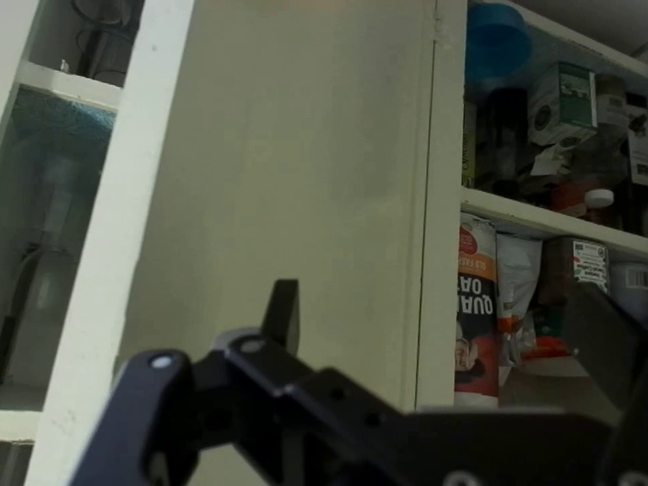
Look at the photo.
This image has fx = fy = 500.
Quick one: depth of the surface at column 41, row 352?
649 mm.
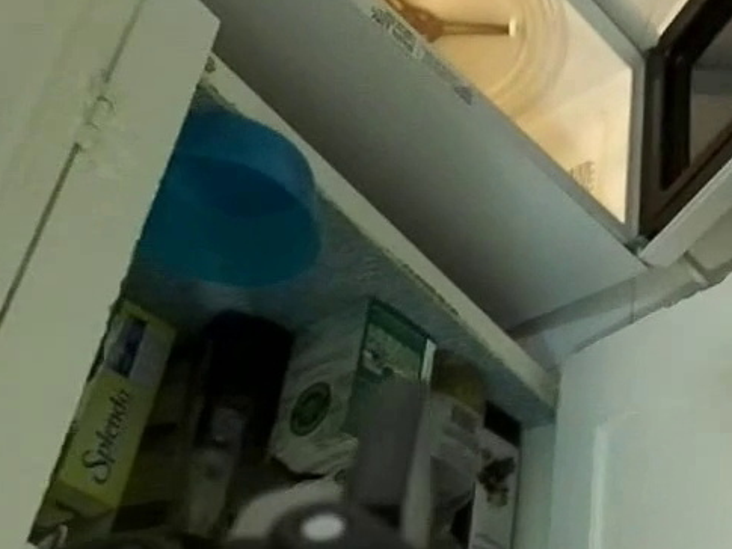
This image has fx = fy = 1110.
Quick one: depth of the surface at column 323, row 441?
744 mm.
